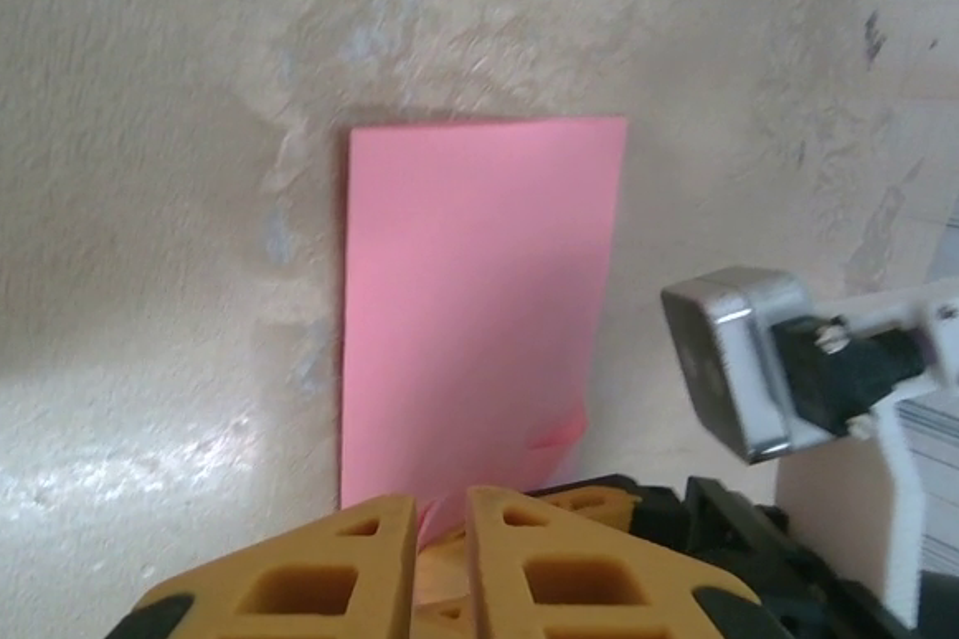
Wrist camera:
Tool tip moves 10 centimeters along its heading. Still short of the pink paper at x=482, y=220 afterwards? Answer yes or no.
no
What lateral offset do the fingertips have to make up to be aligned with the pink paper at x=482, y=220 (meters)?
Centering the tool tip on the pink paper at x=482, y=220 calls for a sideways translation of 0.011 meters right.
